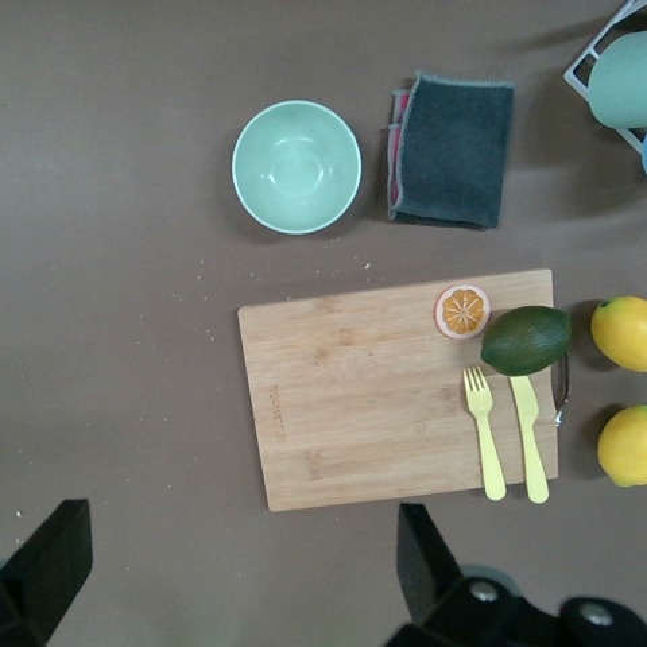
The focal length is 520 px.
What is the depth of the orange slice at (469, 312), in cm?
53.9
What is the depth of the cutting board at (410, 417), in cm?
59.0
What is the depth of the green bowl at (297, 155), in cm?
47.3
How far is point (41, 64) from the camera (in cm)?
52.2
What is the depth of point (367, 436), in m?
0.574
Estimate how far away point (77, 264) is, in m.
0.560
